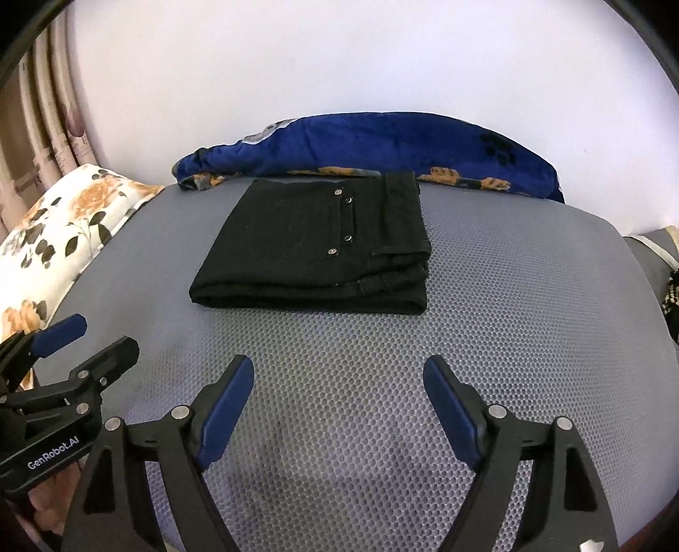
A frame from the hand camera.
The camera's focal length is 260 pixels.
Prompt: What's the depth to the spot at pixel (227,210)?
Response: Looks like 412 mm.

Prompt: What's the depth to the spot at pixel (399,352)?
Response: Looks like 216 mm.

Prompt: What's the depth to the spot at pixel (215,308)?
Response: Looks like 268 mm.

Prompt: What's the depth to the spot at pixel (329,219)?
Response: Looks like 299 mm.

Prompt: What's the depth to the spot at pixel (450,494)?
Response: Looks like 131 mm.

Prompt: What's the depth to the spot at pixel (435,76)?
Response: Looks like 330 mm.

